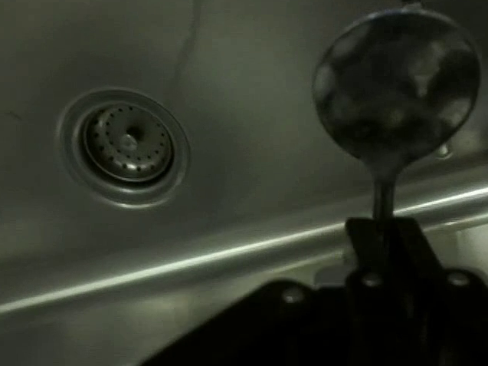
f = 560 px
Input: Where in the image do you see a metal spoon, and how far from the camera (in inches)?
Output: (x=396, y=85), 6 inches
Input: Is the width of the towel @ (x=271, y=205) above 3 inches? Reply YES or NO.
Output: Towel not visible
Input: Point to a steel sink.
Output: (x=259, y=146)
